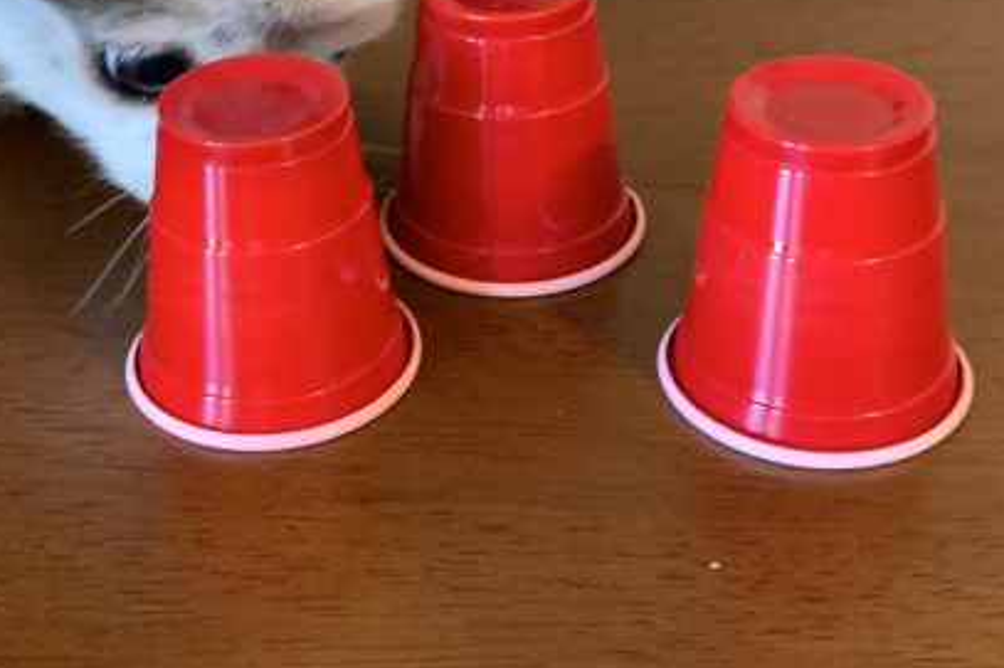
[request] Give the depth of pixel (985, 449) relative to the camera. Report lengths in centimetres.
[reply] 39.6 centimetres
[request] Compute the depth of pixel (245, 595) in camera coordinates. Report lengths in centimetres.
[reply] 37.5 centimetres
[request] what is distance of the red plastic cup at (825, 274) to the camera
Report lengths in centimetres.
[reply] 38.4 centimetres
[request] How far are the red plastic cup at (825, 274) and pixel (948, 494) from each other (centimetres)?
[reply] 3.9 centimetres
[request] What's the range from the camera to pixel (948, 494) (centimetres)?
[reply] 38.8 centimetres
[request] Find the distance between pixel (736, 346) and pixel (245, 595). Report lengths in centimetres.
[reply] 8.6 centimetres
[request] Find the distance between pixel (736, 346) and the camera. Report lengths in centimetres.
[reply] 39.9 centimetres
